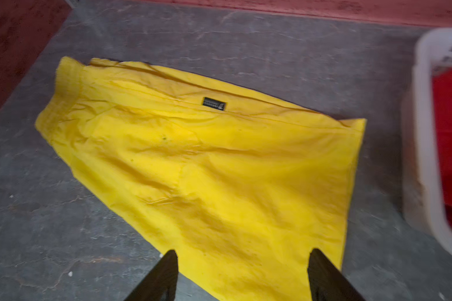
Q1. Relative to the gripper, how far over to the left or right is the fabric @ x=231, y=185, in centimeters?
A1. left: 1.1

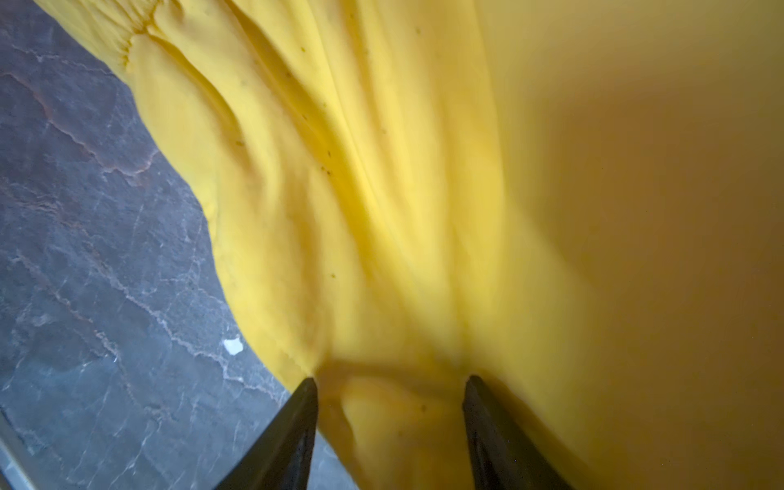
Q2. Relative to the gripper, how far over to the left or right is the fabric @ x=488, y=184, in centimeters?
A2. right: 3.7

